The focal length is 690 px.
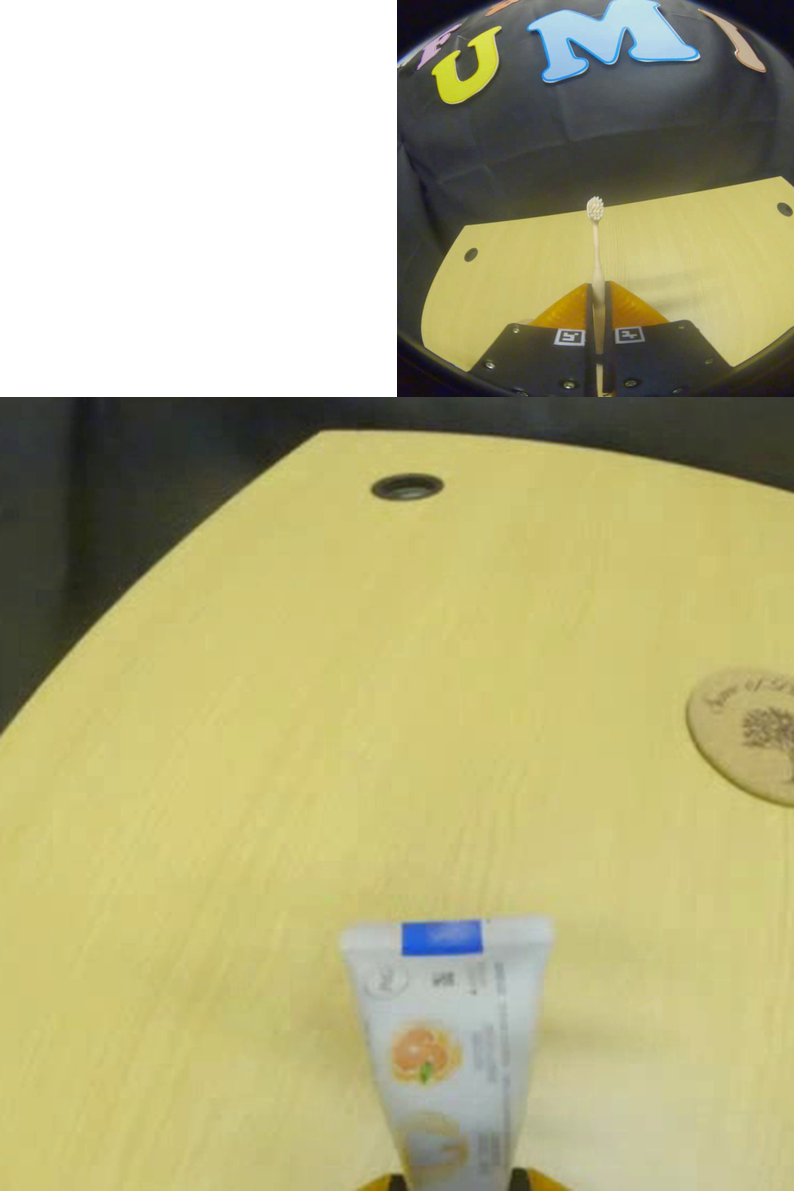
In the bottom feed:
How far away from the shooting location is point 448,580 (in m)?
0.43

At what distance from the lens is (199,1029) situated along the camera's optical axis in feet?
0.84

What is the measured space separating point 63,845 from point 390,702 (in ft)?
0.63

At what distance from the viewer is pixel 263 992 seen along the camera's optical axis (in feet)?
0.87

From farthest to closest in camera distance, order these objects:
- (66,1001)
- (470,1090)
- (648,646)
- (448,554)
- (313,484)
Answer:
(313,484) → (448,554) → (648,646) → (66,1001) → (470,1090)

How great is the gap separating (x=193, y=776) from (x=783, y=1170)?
34.3 cm

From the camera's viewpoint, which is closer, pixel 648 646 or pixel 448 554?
pixel 648 646

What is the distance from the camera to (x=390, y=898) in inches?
11.33

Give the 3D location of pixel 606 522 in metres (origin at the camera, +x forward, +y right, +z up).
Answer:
(0.469, 0.153, 0.244)

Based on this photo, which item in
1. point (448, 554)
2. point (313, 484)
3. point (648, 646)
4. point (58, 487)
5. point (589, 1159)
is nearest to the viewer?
point (589, 1159)

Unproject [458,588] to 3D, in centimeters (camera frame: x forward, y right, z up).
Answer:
(42.0, 3.7, 15.2)

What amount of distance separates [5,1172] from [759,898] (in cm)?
37.1

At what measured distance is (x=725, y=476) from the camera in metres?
0.53

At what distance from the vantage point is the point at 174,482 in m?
0.83

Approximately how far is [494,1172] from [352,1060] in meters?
0.15

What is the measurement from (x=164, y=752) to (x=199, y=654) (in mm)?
86

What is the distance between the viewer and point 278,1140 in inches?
8.82

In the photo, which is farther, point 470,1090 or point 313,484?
point 313,484

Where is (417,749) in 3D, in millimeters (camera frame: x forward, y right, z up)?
(338, 10, 26)

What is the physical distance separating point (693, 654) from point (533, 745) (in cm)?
13.3

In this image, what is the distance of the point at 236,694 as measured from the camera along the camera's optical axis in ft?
1.23

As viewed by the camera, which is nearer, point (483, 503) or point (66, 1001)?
point (66, 1001)

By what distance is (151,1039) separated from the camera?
0.25m
